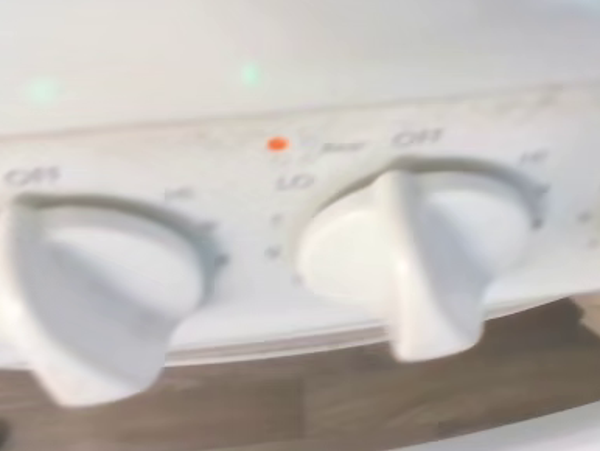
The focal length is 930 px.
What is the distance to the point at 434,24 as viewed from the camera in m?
0.151

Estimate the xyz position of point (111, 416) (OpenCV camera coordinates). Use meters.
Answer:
(-0.220, 0.223, 1.119)

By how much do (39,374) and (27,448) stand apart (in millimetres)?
992

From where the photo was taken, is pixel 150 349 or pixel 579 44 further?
pixel 150 349

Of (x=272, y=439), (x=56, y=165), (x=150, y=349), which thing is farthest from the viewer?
(x=272, y=439)

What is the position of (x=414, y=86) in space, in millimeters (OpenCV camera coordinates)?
(20, -24, 161)

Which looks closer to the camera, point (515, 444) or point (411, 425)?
point (515, 444)

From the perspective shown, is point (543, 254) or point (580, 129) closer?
point (580, 129)

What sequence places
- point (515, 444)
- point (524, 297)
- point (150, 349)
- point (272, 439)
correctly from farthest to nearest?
1. point (272, 439)
2. point (515, 444)
3. point (524, 297)
4. point (150, 349)

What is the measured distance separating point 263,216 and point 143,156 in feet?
0.102

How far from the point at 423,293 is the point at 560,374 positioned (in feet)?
3.347

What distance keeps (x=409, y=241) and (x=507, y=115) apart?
1.17 inches

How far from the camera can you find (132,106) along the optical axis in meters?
0.158

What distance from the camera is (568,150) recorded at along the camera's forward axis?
182 mm

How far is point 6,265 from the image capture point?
0.170 metres

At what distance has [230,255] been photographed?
0.203 metres

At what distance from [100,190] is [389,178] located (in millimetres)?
54

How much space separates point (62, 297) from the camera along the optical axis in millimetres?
178

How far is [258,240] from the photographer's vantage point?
199mm

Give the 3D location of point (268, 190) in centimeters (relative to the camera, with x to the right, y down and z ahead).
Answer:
(-0.6, -0.7, 18.3)

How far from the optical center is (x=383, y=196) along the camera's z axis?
0.576 ft

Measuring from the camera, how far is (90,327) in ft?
0.604

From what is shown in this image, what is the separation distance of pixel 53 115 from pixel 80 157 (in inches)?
0.52
